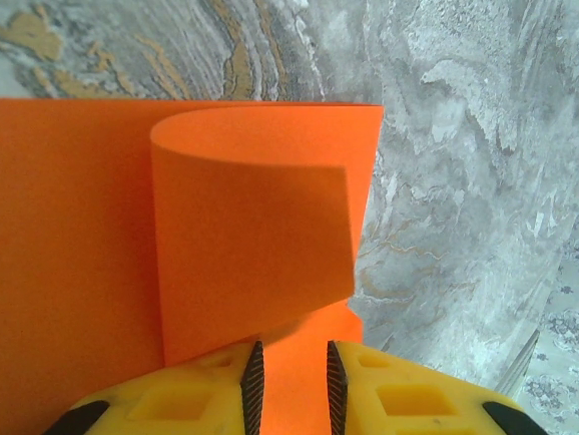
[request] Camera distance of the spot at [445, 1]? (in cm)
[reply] Roughly 11.1 cm.
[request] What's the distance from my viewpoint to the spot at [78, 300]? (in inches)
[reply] Roughly 2.2 in.
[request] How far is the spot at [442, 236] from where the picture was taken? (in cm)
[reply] Roughly 16.5 cm.
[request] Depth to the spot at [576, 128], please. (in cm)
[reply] Roughly 31.5 cm.
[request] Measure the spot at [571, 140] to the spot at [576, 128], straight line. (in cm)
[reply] Roughly 1.1 cm.
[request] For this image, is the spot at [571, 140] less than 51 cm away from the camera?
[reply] Yes.
